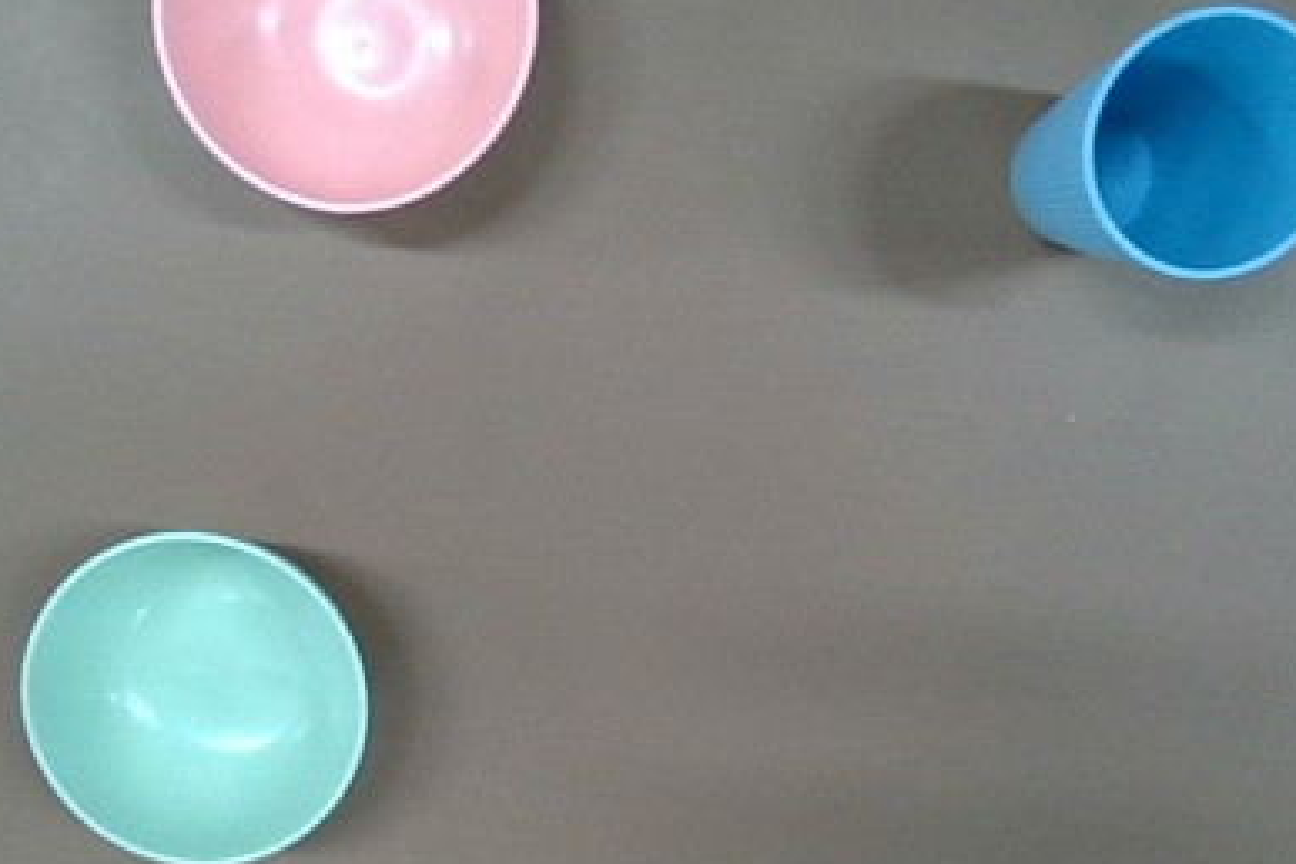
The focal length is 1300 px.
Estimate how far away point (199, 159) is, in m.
0.514
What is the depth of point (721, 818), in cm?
55.7
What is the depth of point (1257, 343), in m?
0.515
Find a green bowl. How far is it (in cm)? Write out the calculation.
Position in the image: (195, 698)
Edges: (21, 699), (366, 699)
Span in the image = 366 − 21 = 345 px
Actual span ≈ 13.6 cm
Depth = focal length × actual span / span in the image = 1300 × 13.6 / 345 = 51.2 cm
